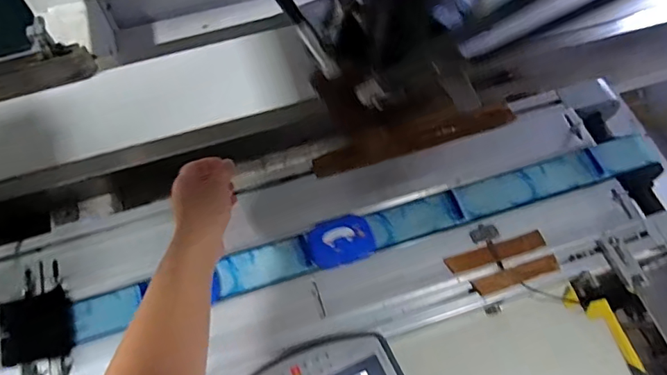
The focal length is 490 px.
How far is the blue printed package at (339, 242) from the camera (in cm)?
61.4
